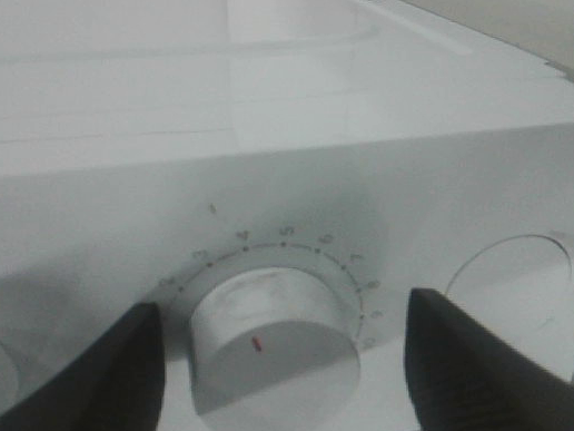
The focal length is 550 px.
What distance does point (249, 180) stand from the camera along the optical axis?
0.113 metres

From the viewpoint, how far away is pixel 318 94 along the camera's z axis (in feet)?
0.462

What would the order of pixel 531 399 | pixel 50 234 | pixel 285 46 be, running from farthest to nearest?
pixel 285 46 → pixel 50 234 → pixel 531 399

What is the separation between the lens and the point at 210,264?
0.394ft

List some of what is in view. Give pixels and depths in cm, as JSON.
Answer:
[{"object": "round button", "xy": [522, 280], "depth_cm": 14.2}]

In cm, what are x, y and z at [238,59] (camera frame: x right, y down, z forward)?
(-1.5, -4.8, 16.9)

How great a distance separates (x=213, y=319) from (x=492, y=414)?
0.058m

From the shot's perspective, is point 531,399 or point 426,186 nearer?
point 531,399

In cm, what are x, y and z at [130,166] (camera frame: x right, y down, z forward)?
(-3.0, -0.9, 10.6)

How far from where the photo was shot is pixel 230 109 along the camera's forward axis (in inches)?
5.10

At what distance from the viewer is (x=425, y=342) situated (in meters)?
0.103

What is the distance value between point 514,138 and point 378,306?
4.9cm

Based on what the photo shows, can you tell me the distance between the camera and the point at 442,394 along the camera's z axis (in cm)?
9.6

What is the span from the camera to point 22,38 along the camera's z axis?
18.7 centimetres

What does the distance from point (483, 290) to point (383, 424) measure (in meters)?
0.047

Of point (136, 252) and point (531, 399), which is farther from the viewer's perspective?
point (136, 252)

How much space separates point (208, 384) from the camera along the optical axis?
0.375 ft

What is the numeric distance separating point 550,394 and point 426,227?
5.3 cm
